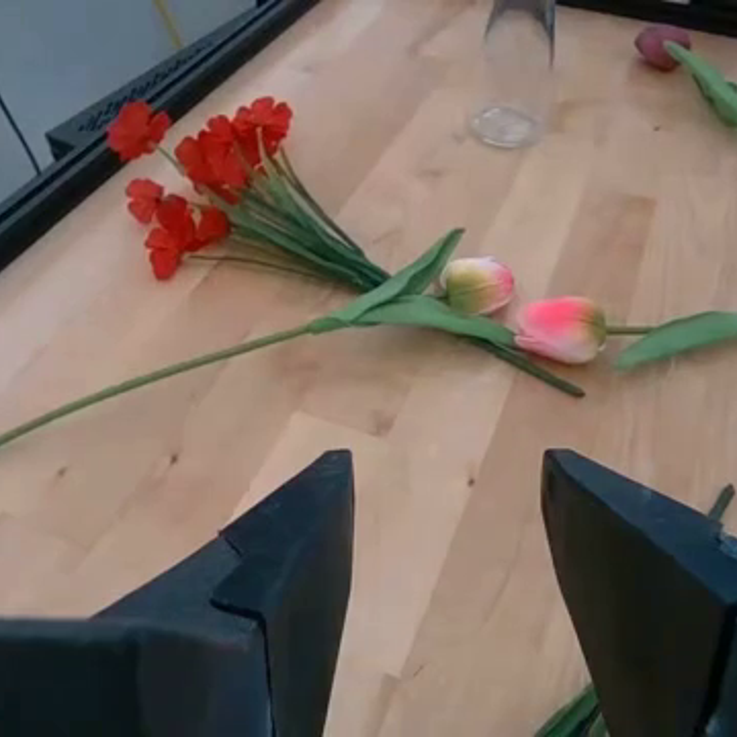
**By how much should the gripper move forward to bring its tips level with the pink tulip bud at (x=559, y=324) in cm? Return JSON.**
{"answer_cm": 22.6}

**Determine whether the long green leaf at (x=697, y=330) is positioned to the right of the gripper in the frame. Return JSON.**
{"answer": true}

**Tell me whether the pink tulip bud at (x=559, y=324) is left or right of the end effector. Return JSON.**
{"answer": "right"}

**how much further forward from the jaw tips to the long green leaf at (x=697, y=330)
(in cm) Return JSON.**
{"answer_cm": 24.7}

